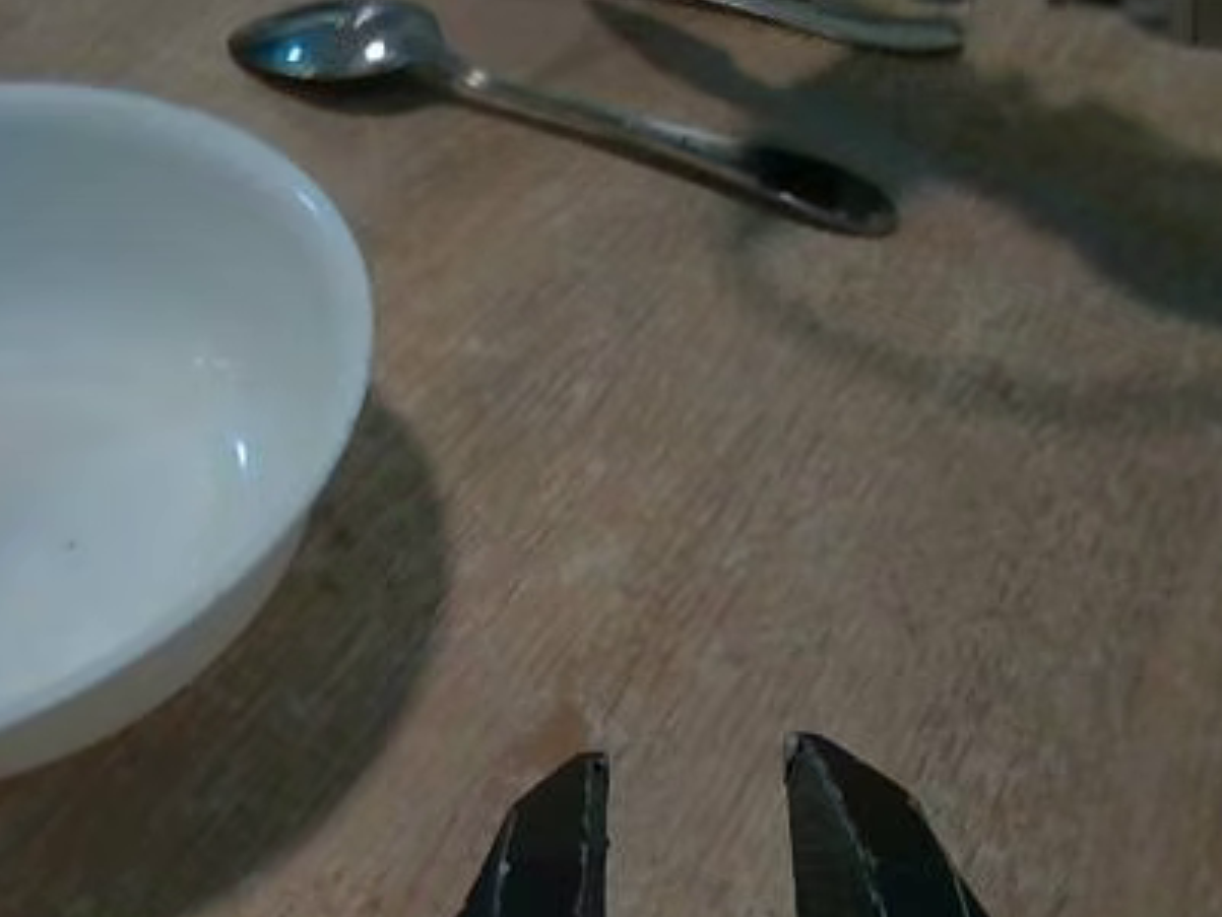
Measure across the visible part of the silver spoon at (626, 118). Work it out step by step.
Actual size ~ 16.2 cm
Edge pixels: (261, 19), (875, 186)
Apparent size = sqrt((875 - 261)**2 + (186 - 19)**2) = 636 px
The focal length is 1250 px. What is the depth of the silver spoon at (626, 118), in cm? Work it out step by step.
Distance = focal length * actual size / apparent size = 1250 * 16.2 / 636 = 31.8 cm
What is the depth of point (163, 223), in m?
0.23
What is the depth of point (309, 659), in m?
0.21
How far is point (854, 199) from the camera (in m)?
0.29
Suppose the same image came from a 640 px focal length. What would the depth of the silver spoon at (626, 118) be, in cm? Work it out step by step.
Distance = focal length * actual size / apparent size = 640 * 16.2 / 636 = 16.3 cm
